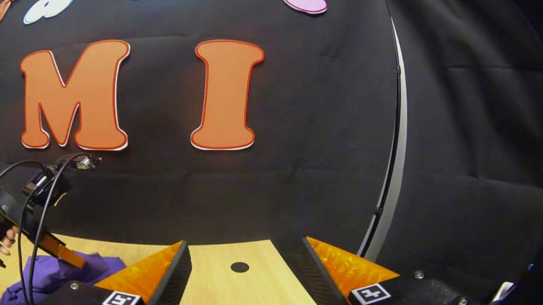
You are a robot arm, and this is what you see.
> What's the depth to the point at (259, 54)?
50.0 centimeters
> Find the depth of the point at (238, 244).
68.0 centimeters
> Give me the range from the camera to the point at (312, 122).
61.4 centimeters
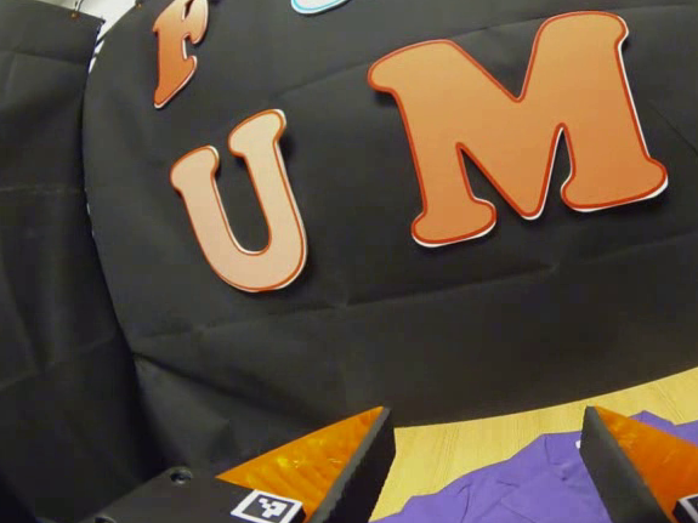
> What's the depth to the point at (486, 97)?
46.3 centimeters
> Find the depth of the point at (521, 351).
59.1 centimeters
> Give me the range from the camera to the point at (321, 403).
79.8 centimeters
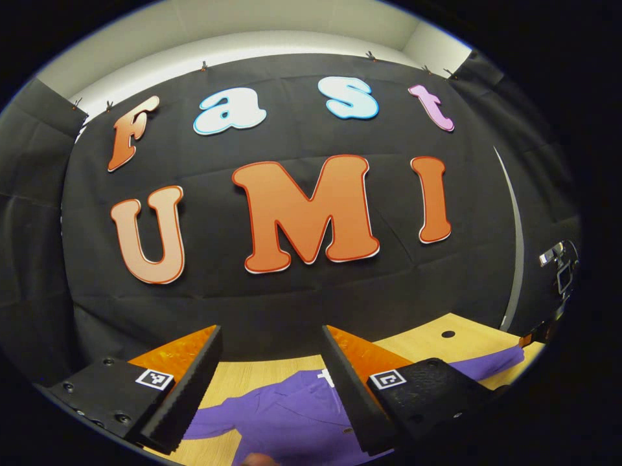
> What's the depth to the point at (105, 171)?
45.9 centimeters
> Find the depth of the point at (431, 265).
64.7 centimeters
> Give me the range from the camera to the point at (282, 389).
44.6 centimeters
